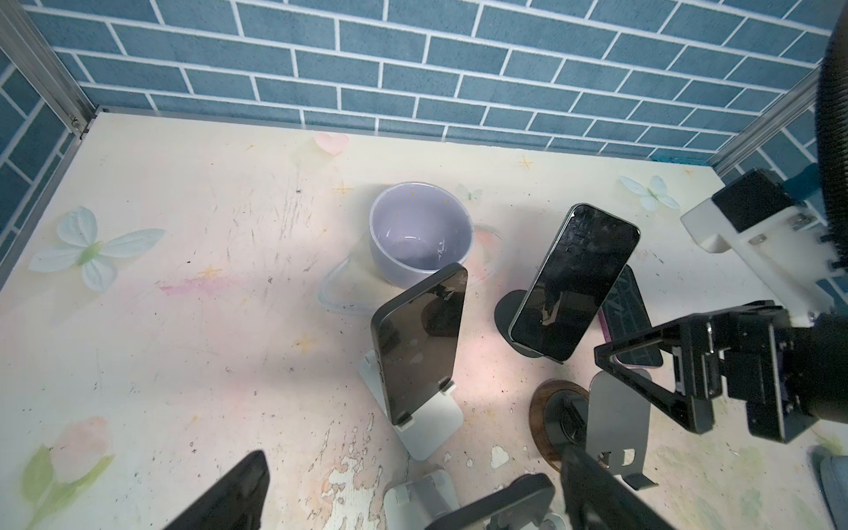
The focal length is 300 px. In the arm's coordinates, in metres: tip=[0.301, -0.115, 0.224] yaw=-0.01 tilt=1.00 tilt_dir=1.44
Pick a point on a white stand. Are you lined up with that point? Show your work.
White stand: pixel (436, 422)
Where the gripper would land if lowered vertically: (364, 471)
Offset right in the image ≈ 0.070 m
Offset up in the image ≈ 0.041 m
Image right, in the arm's axes = (cos(yaw), sin(yaw)) = (cos(-0.01), sin(-0.01)) = (1.000, -0.010)
Image up, in the arm's axes = (-sin(yaw), cos(yaw)) = (0.010, 1.000)
Move = offset right · image right + offset up · image up = 0.070 · (1.000, -0.010) + 0.041 · (0.010, 1.000) = (0.070, 0.040) m
Target = tip + move = (0.301, -0.115) + (0.070, 0.040) = (0.371, -0.075) m
Length of the move = √(0.070² + 0.040²) = 0.081 m
Lined up (within 0.02 m)? 0.081 ≥ 0.02, so no
